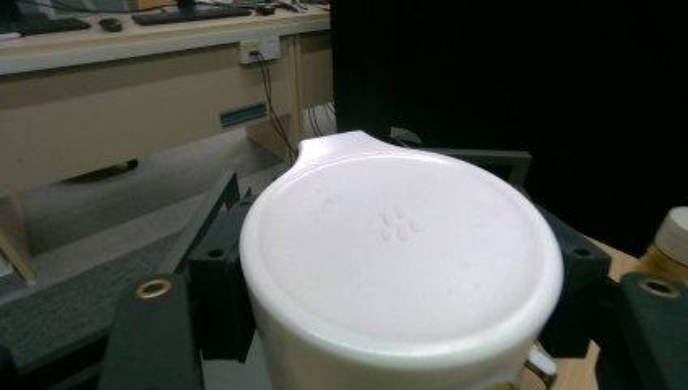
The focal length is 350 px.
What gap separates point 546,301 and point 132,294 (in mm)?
79

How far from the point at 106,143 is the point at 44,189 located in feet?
3.03

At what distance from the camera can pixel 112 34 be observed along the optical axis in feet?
3.64

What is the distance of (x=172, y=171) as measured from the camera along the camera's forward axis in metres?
1.97

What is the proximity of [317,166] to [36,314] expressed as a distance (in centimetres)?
155.9

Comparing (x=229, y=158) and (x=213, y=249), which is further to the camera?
(x=229, y=158)

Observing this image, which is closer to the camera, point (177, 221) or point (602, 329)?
point (602, 329)

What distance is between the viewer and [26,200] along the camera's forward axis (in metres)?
1.70

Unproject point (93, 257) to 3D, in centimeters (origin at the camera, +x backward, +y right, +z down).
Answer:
(-140.4, -100.8, 24.7)

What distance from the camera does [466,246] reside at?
0.07m

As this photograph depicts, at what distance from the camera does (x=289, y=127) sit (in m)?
1.74

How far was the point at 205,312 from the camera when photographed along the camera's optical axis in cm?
7.7

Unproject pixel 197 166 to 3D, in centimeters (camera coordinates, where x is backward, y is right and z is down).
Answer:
(-202.1, -84.6, -16.9)

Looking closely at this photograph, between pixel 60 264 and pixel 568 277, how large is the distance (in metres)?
1.76

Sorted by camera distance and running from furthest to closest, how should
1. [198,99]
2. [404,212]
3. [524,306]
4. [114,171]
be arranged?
[114,171]
[198,99]
[404,212]
[524,306]

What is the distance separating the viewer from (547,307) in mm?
61

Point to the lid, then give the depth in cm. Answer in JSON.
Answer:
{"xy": [401, 244], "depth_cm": 7.3}

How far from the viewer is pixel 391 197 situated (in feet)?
0.28
